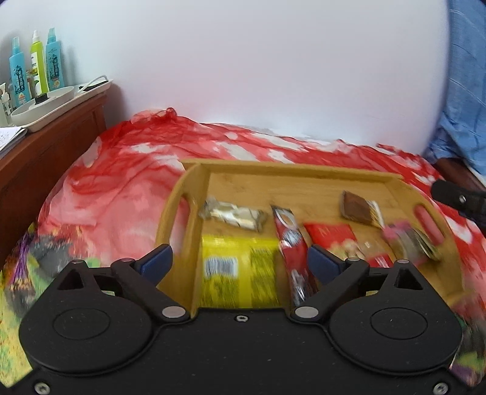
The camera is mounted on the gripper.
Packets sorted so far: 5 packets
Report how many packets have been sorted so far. 5 packets
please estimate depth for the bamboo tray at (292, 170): Approx. 32.7 cm.
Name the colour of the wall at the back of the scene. The wall is white.
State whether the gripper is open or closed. The gripper is open, with a gap between its two black fingers.
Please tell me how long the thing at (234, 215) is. Approx. 7.0 cm.
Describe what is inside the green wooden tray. The tray is not green but light brown, and it holds several small packets and other items in its compartments.
